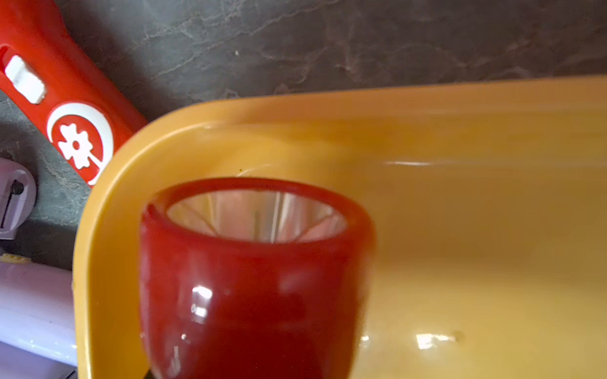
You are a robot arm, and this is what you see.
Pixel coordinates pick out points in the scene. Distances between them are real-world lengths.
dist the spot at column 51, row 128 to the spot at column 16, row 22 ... 41 mm
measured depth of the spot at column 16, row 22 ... 110 mm
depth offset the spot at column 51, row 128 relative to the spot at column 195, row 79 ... -28 mm
